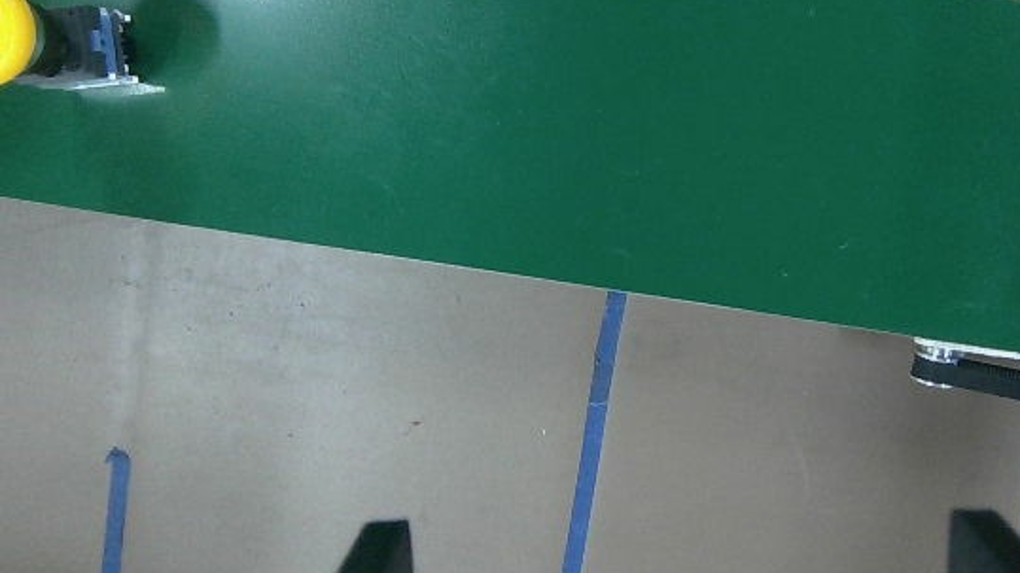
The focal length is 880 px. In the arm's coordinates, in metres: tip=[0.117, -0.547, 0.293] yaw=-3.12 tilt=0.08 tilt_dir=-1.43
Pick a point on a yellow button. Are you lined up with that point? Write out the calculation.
Yellow button: pixel (19, 25)
Going straight down, the gripper lands at: (640, 309)
Gap right in the picture: about -0.228 m
Gap up in the picture: about 0.129 m
Picture right, in the arm's axes = (cos(yaw), sin(yaw)) = (cos(-3.12), sin(-3.12)) = (-1.000, -0.022)
Picture up, in the arm's axes = (-sin(yaw), cos(yaw)) = (0.022, -1.000)
Move = gap right * picture right + gap up * picture up = -0.228 * (-1.000, -0.022) + 0.129 * (0.022, -1.000) = (0.231, -0.124) m
Target = tip + move = (0.117, -0.547) + (0.231, -0.124) = (0.348, -0.671) m
Length of the move = sqrt(0.231^2 + (-0.124)^2) = 0.262 m
Lined up (within 0.02 m)? 0.262 >= 0.02, so no
